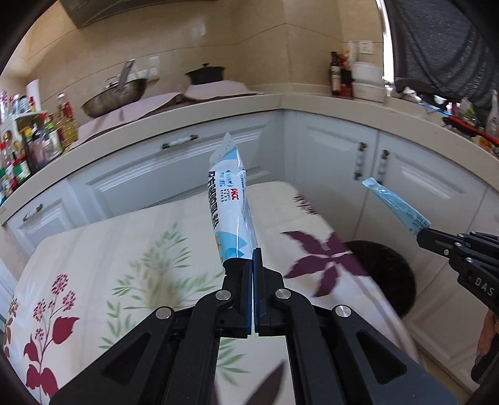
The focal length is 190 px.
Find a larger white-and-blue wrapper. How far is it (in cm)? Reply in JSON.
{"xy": [231, 215], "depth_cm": 12.5}
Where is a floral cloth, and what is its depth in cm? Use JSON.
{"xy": [156, 255], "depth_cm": 26.5}
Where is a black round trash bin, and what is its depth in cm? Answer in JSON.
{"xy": [389, 269], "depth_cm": 42.6}
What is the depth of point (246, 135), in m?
0.654
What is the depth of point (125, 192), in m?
0.508
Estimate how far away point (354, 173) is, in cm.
50.0
